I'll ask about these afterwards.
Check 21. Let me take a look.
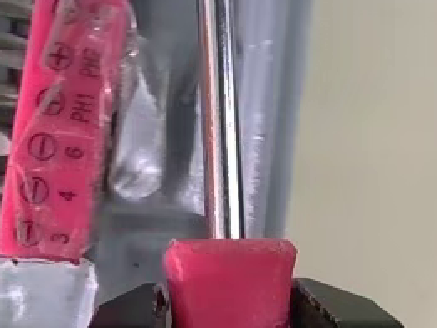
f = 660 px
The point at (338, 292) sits 89 millimeters from the camera.
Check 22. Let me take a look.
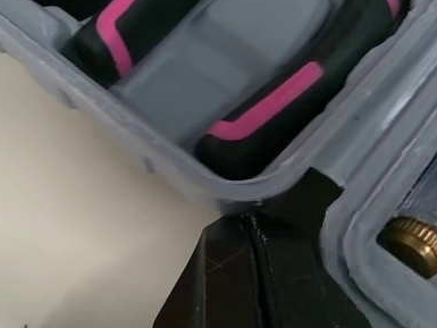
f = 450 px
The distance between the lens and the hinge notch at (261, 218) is 85 millimeters.
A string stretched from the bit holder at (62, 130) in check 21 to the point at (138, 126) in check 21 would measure 14 millimeters.
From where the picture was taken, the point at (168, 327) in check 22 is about 63 millimeters away.
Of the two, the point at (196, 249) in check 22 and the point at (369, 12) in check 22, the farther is the point at (369, 12) in check 22.
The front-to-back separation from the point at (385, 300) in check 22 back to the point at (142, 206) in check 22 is 28 millimeters.
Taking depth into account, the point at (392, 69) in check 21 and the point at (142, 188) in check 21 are 66 millimeters apart.
